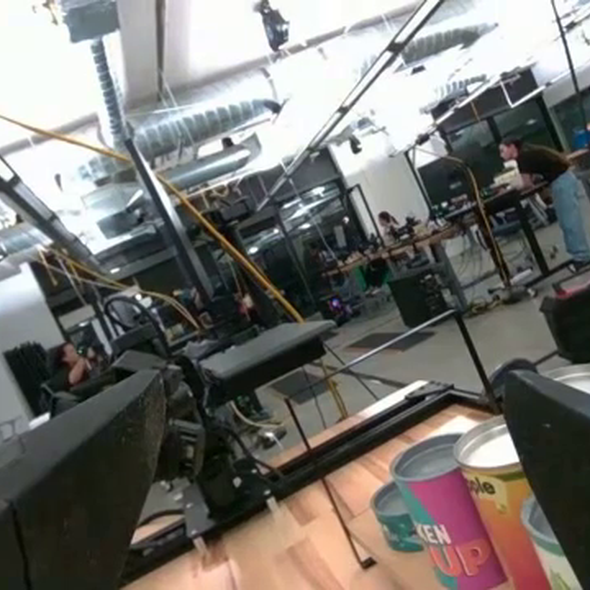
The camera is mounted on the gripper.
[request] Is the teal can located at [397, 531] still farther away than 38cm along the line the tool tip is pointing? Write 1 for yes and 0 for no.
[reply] 0
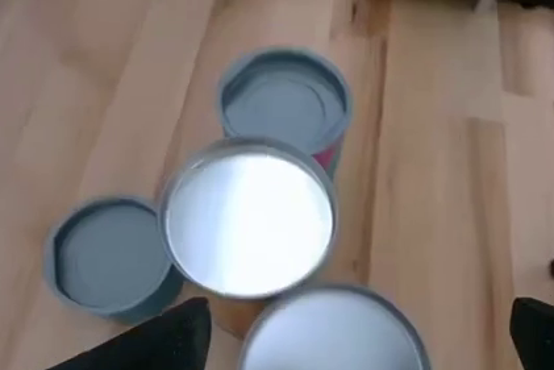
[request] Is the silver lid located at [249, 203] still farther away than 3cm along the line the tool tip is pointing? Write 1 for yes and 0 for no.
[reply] 1
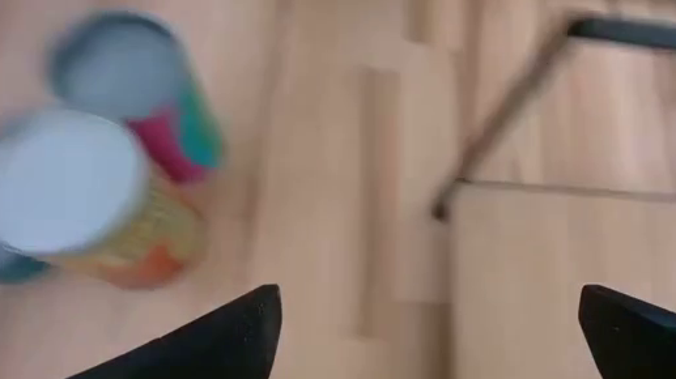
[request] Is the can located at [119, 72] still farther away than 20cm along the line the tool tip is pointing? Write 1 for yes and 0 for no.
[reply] 0
